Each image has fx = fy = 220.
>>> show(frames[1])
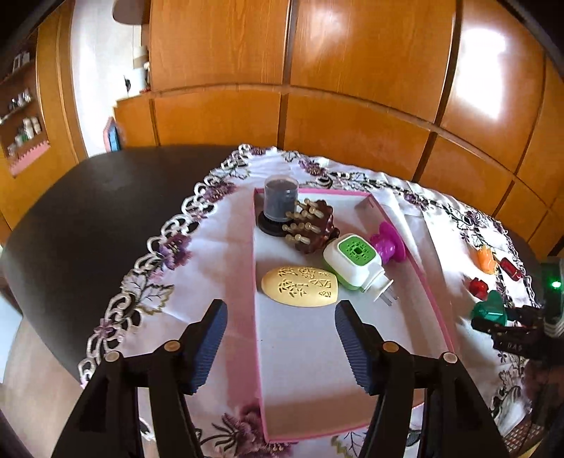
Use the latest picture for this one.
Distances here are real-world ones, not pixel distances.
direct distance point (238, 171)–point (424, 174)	49.1 cm.
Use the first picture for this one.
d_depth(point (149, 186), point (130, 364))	30.2 cm.
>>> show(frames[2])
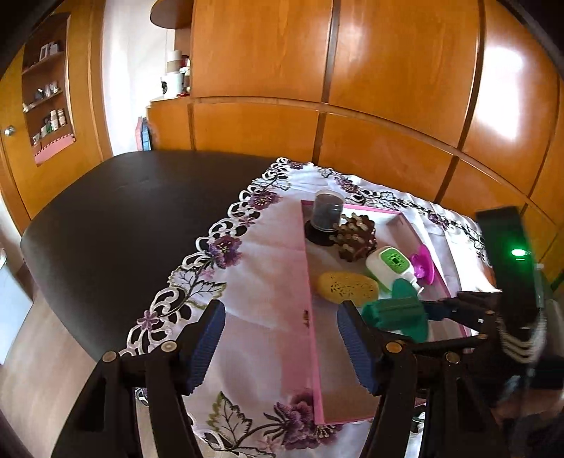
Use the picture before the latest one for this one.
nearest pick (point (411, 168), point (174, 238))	Point (174, 238).
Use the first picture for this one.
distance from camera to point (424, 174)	47.8 cm.
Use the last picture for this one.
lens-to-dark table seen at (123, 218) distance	33.1 cm.
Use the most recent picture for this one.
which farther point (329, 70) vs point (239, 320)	Point (329, 70).
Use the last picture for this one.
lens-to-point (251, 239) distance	30.8 cm.
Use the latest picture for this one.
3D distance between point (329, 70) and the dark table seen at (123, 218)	55.2 cm.
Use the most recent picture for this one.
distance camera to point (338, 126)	47.0 cm.
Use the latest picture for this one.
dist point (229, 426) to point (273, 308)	13.4 cm.
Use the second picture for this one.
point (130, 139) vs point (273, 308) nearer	Point (273, 308).
